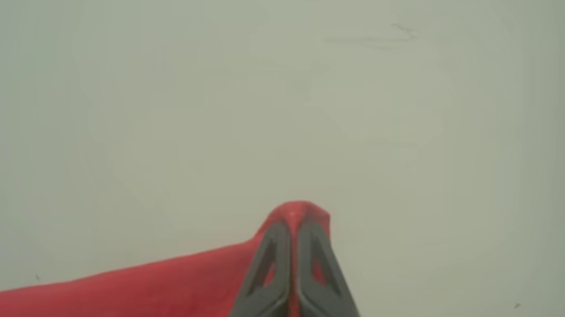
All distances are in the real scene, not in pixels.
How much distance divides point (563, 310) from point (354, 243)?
0.810 feet

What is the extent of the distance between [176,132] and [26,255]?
260 millimetres

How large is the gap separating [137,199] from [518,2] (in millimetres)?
471

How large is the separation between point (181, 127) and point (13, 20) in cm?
23.7

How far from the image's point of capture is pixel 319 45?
467mm

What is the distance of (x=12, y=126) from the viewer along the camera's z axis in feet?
1.723

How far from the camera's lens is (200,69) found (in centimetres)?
48.8

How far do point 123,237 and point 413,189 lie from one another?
1.147 ft

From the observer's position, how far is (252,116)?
478 millimetres

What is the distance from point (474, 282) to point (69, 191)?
19.38 inches

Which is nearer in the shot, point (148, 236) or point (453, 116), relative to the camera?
point (453, 116)

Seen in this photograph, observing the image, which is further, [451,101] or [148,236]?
[148,236]

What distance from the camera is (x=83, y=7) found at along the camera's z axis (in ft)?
1.677

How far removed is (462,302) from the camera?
0.434 meters

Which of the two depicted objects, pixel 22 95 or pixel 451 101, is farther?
pixel 22 95

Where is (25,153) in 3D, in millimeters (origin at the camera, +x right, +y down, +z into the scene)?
(-312, -4, 524)

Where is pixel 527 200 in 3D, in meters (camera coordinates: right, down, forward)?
(0.264, 0.044, 0.420)

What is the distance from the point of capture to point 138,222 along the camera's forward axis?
50.0 centimetres

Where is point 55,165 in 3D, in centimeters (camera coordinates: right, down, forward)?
(-27.3, 1.1, 51.7)

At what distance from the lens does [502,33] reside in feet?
1.418

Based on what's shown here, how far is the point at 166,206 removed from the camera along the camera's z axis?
495 millimetres
